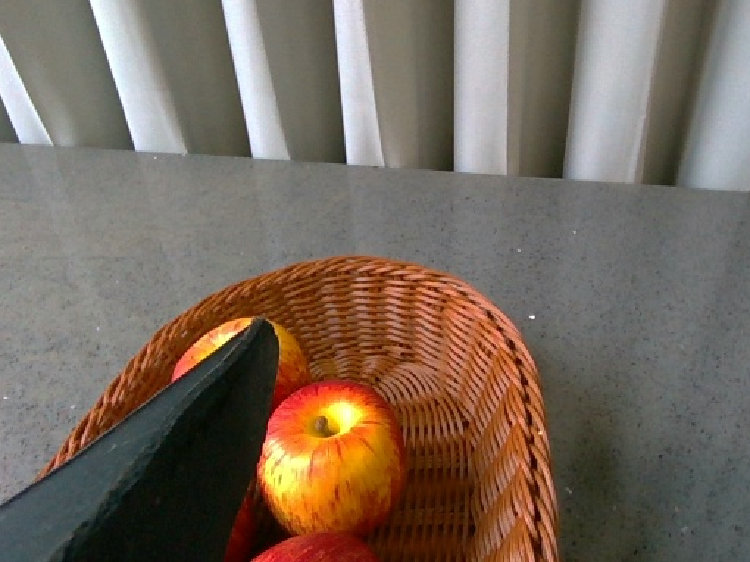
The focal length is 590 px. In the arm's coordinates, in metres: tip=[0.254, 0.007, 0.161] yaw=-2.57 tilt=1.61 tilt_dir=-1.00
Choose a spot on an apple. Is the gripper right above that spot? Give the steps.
Apple: pixel (331, 465)
Going straight down, the gripper lands: below the image
Error right in the image ≈ -0.059 m
Error up in the image ≈ 0.099 m
Image right, in the arm's axes = (cos(yaw), sin(yaw)) = (cos(-2.57), sin(-2.57)) = (-0.841, -0.541)
Image up, in the arm's axes = (-sin(yaw), cos(yaw)) = (0.541, -0.841)
Move = error right × image right + error up × image up = -0.059 × (-0.841, -0.541) + 0.099 × (0.541, -0.841) = (0.103, -0.051) m
New position = tip + move = (0.254, 0.007) + (0.103, -0.051) = (0.357, -0.044) m
Length of the move = √(0.103² + (-0.051)²) = 0.115 m
Lined up (within 0.02 m)? 0.115 ≥ 0.02, so no
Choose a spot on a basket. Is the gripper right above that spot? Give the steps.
Basket: pixel (406, 330)
Going straight down, the gripper lands: below the image
Error right in the image ≈ -0.035 m
Error up in the image ≈ 0.244 m
Image right, in the arm's axes = (cos(yaw), sin(yaw)) = (cos(-2.57), sin(-2.57)) = (-0.841, -0.541)
Image up, in the arm's axes = (-sin(yaw), cos(yaw)) = (0.541, -0.841)
Move = error right × image right + error up × image up = -0.035 × (-0.841, -0.541) + 0.244 × (0.541, -0.841) = (0.161, -0.186) m
New position = tip + move = (0.254, 0.007) + (0.161, -0.186) = (0.415, -0.179) m
Length of the move = √(0.161² + (-0.186)²) = 0.246 m
Lined up (within 0.02 m)? 0.246 ≥ 0.02, so no
